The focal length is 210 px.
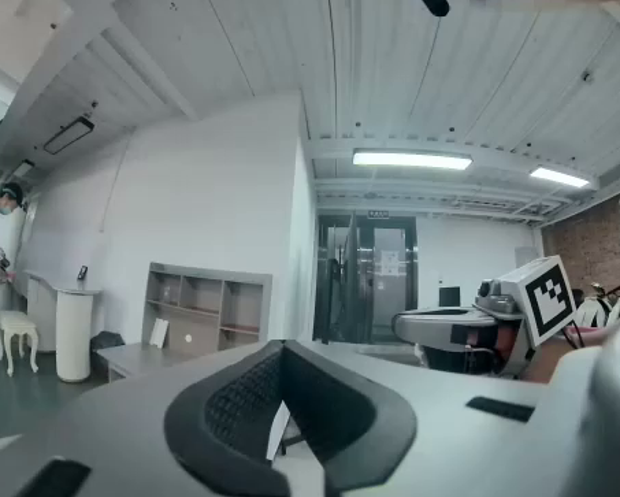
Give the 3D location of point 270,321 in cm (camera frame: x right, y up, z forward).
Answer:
(-23.3, -44.4, 120.4)

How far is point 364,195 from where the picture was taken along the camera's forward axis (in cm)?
297.4

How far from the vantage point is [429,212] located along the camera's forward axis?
142.02 inches

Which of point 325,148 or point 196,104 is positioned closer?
point 196,104

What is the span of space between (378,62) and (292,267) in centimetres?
170.3

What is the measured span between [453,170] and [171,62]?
342.5cm

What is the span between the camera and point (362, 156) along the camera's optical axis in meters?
1.825

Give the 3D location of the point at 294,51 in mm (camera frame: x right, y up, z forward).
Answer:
(-62, 1471, 1165)

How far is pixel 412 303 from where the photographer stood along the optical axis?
3.593 meters

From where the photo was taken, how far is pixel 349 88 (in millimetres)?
1513

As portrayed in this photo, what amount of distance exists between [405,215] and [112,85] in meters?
4.689

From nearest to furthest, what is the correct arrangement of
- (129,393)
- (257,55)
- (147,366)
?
(129,393), (147,366), (257,55)

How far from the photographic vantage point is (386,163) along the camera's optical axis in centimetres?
189.8

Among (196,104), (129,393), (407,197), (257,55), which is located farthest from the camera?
(407,197)

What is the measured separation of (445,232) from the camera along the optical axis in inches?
146.70

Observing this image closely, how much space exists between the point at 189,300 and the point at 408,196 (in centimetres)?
368.1

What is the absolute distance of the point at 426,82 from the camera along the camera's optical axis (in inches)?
53.29

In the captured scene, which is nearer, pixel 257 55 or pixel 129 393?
pixel 129 393

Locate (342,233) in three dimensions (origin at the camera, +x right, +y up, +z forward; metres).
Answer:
(0.615, 0.277, 3.851)

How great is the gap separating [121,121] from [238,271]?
7.882 feet

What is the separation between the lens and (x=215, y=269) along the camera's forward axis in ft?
4.248

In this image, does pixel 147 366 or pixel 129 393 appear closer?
pixel 129 393

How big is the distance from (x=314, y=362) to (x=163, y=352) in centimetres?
156.9
